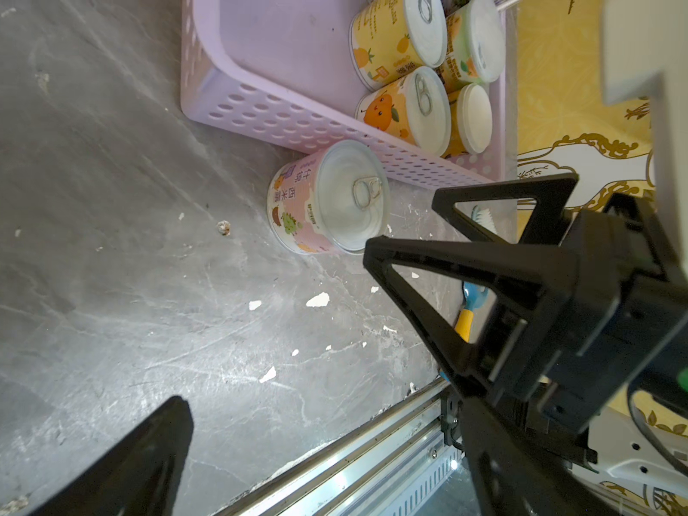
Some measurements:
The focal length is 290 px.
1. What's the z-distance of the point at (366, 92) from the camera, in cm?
30.1 centimeters
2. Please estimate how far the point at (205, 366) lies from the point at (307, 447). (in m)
0.125 meters
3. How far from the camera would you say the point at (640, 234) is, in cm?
11.5 centimeters
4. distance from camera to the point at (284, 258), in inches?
9.2 inches
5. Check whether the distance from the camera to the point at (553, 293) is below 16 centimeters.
yep
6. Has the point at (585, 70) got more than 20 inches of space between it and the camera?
yep
